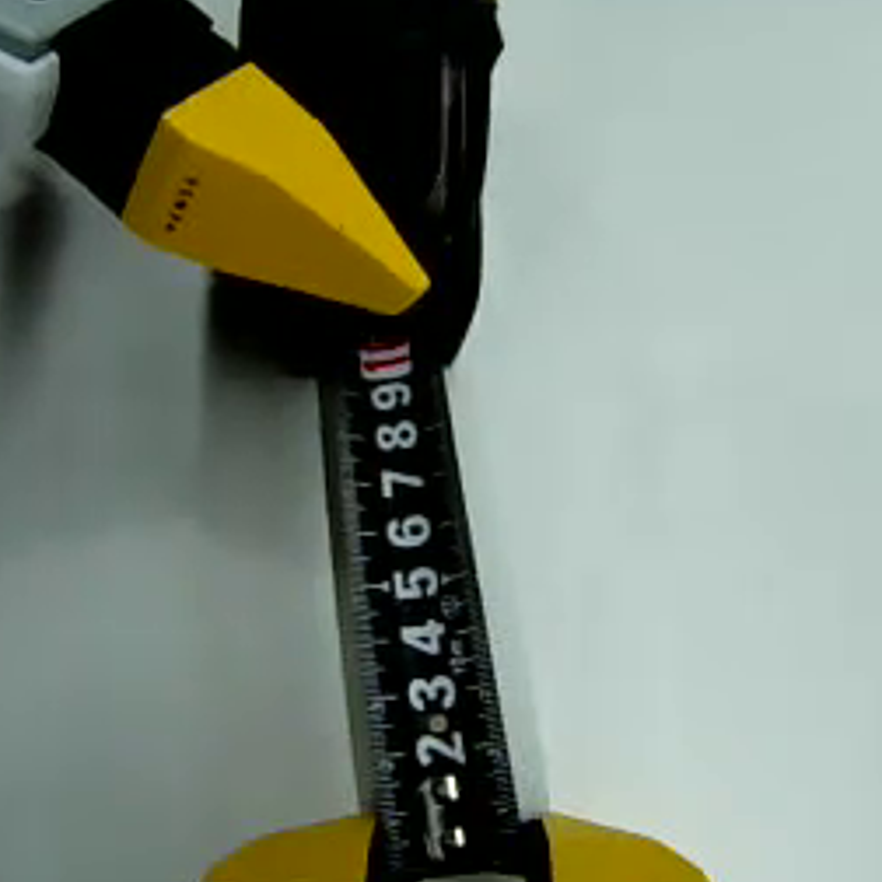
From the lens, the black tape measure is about 12.0 centimeters away.
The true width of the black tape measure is 2.2 centimeters.
